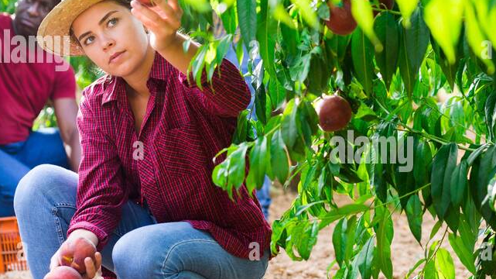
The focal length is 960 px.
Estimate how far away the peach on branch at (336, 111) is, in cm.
215.0
